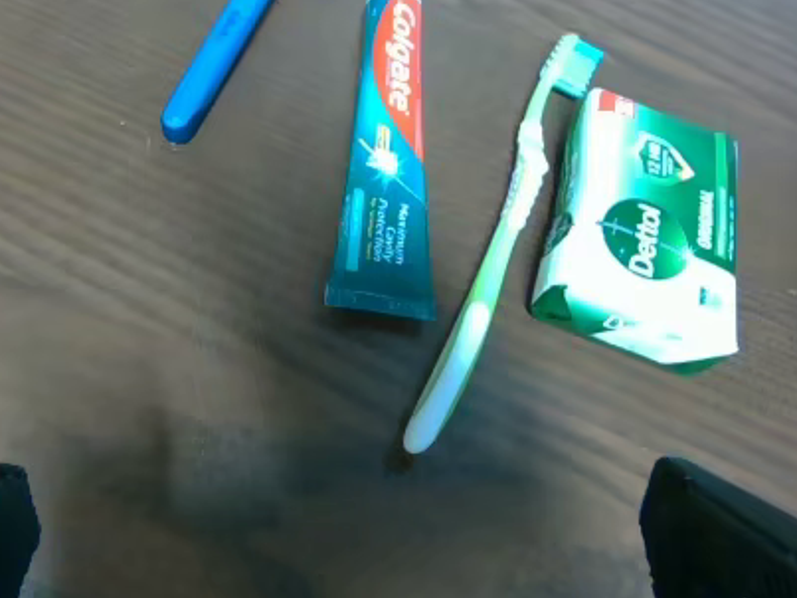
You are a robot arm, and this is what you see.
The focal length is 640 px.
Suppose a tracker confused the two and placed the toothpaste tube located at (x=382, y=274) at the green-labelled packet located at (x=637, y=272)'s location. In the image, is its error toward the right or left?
right
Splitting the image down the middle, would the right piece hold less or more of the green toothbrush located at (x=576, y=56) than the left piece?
more
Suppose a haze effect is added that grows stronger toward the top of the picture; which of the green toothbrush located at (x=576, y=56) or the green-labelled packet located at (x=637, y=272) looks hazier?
the green toothbrush
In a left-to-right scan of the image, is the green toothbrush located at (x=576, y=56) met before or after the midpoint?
after
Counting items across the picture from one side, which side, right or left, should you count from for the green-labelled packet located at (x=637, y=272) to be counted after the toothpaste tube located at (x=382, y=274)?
left
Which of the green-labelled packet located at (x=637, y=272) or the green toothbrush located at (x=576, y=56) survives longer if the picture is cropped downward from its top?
the green-labelled packet
